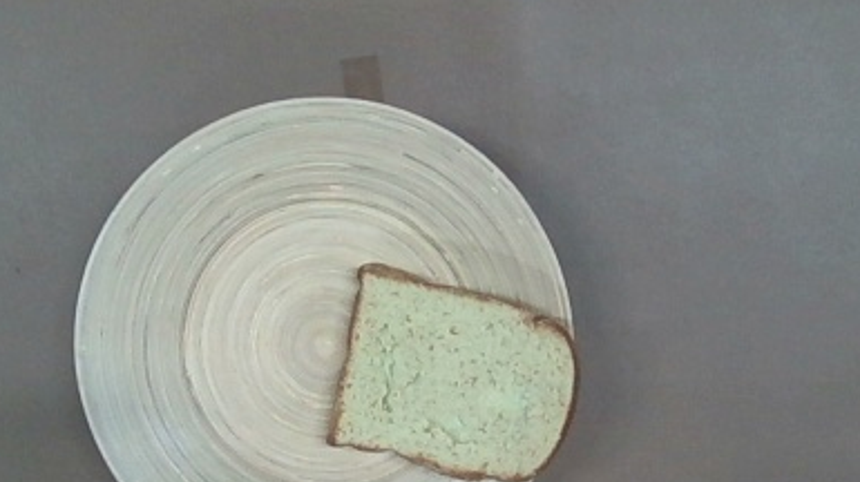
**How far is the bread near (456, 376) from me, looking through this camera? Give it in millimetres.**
I'd say 518 millimetres.

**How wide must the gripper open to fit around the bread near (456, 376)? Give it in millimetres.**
It's about 138 millimetres across.

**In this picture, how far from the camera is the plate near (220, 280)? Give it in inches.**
Looks like 21.4 inches.

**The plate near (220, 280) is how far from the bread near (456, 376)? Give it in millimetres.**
They're about 161 millimetres apart.

